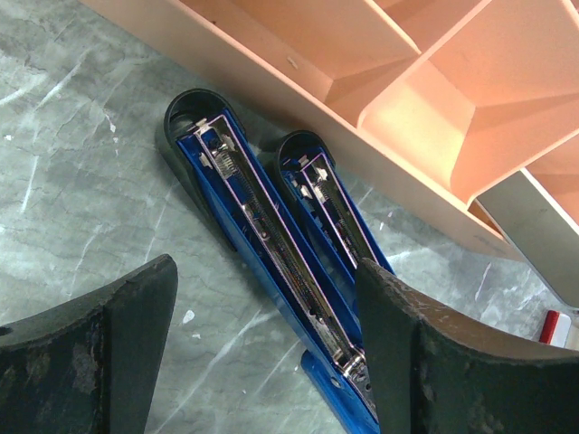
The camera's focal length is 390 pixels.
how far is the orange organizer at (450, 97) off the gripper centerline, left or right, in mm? 92 mm right
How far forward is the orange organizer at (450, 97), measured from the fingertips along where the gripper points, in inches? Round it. about 4 in
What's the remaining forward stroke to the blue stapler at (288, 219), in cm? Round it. about 2 cm
